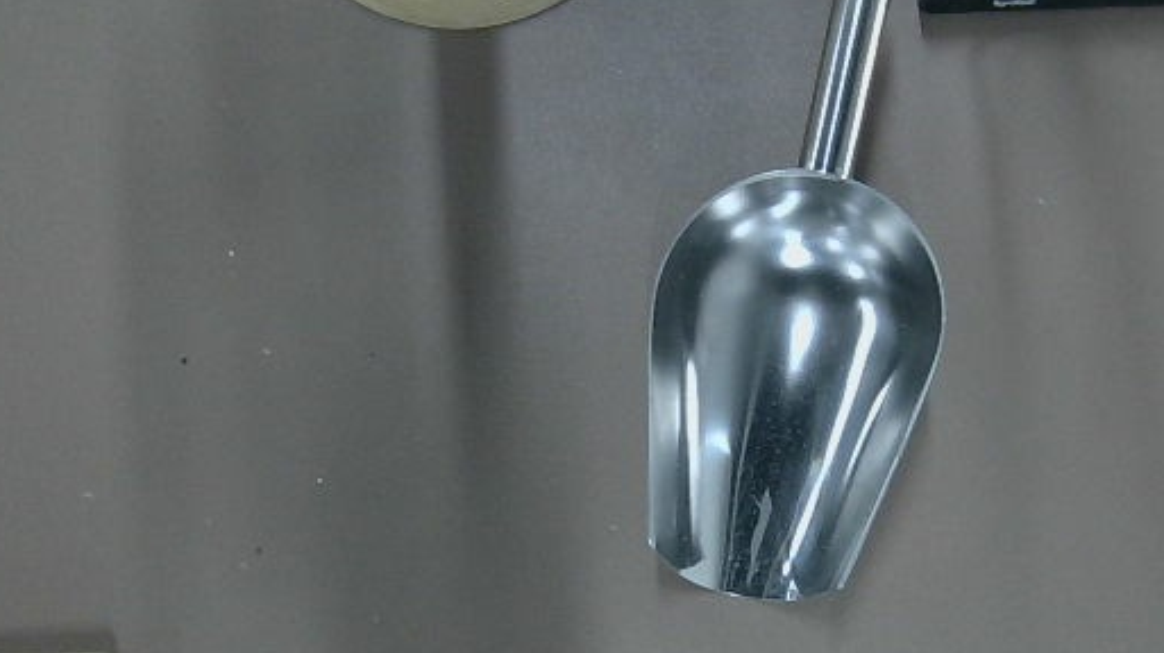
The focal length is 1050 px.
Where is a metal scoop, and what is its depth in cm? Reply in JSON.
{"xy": [797, 300], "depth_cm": 34.5}
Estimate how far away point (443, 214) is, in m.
0.39
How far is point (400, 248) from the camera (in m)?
0.39
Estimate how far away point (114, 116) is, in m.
0.39
